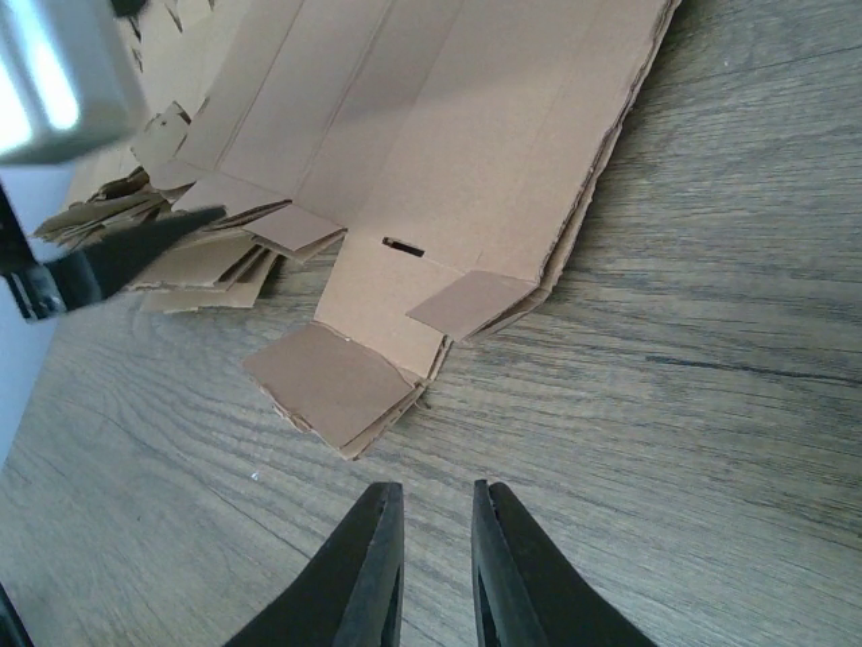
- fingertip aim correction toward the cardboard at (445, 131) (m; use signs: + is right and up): 0.004, 0.046
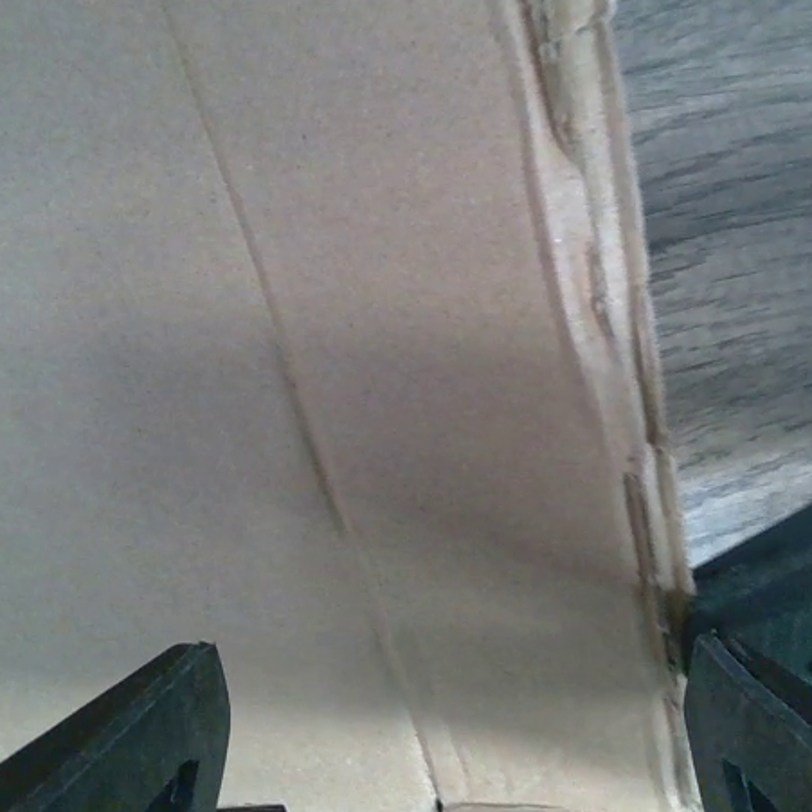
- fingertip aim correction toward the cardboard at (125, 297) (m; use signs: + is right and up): -0.080, 0.028
